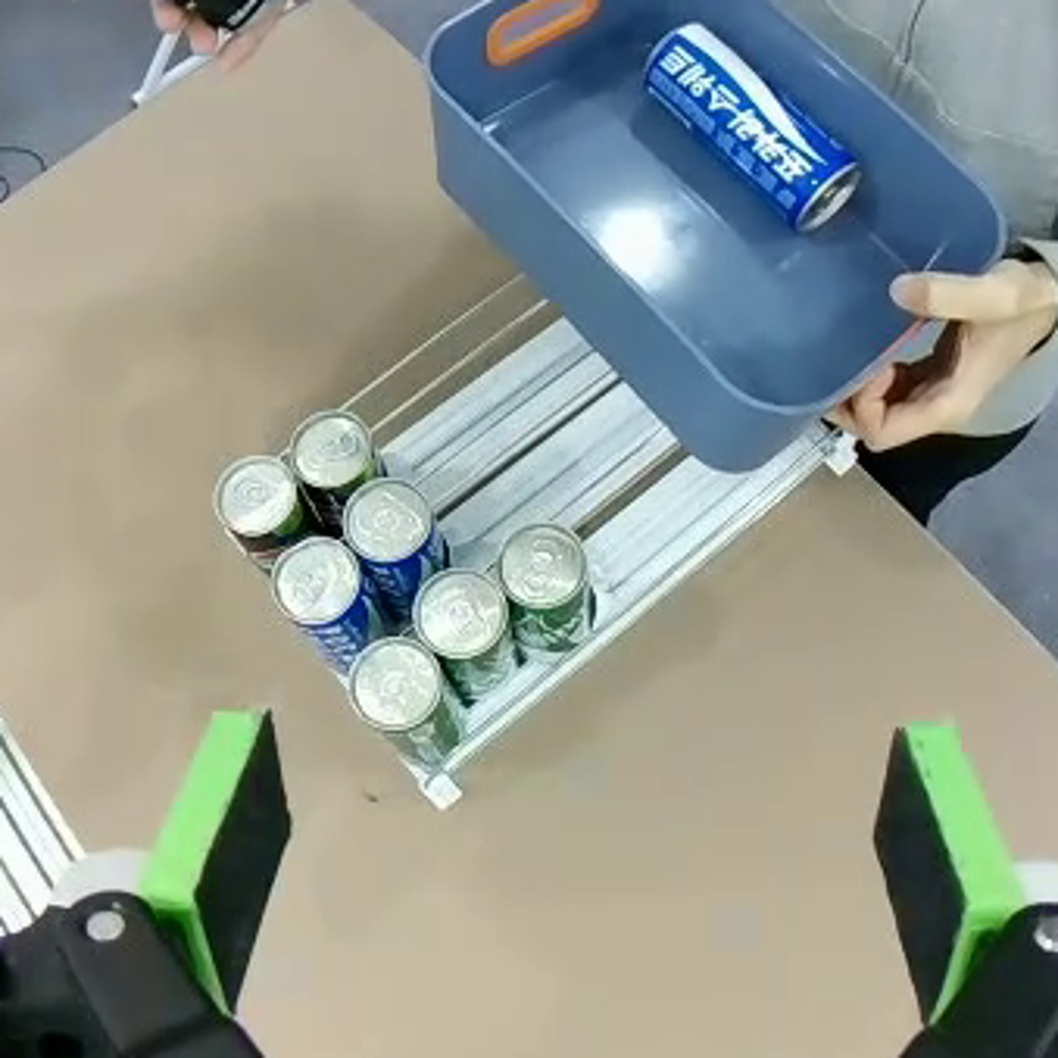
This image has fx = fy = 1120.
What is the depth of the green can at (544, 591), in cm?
61.5
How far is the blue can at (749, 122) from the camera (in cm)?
64.1
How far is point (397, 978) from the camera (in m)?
0.654
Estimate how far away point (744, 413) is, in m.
0.519
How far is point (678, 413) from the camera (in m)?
0.574
